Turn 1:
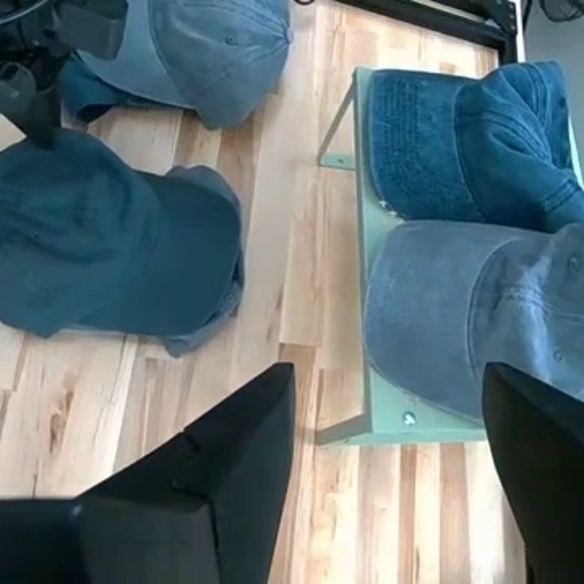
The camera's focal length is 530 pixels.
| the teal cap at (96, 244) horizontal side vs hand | left |
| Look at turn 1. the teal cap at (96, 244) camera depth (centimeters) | 43.1 |
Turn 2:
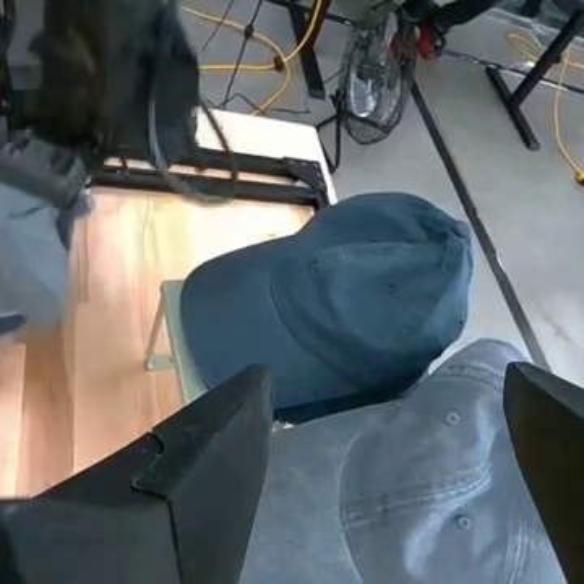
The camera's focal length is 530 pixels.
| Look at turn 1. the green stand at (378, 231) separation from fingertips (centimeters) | 32.8 |
